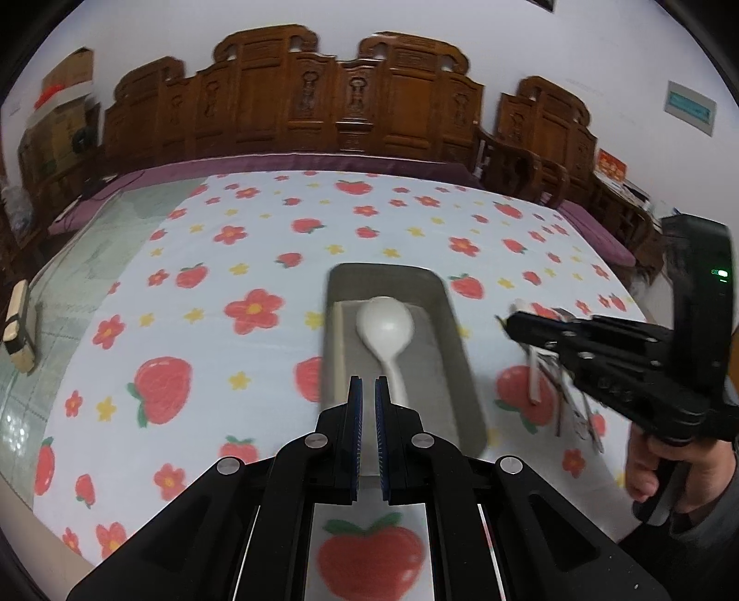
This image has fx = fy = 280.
- Distance from pixel (356, 355) to pixel (529, 287)?
a: 30.6 cm
b: 47.5 cm
- a: 30.6 cm
- Which one is closer to the lens, pixel (362, 110) or pixel (153, 251), in this image?
a: pixel (362, 110)
b: pixel (153, 251)
- b: pixel (153, 251)
- Estimate how far from the lens pixel (529, 287) is.
a: 40.1 cm
b: 61.9 cm
c: 26.0 cm
- a: 40.1 cm
- Of the two, pixel (237, 353) and pixel (333, 545), which is closest to the camera?
a: pixel (237, 353)
b: pixel (333, 545)
- b: pixel (333, 545)
- Is it more than 70 cm from the camera to pixel (356, 355)?
a: No
b: Yes
- a: No
- What's the z-distance of pixel (171, 362) from the camera?
a: 50.3 cm
b: 12.0 cm
c: 5.9 cm
d: 24.6 cm
- d: 24.6 cm
- Not the pixel distance, the real one: how far is pixel (237, 353) from pixel (153, 251)?
a: 14.5 cm
b: 29.0 cm
- b: 29.0 cm
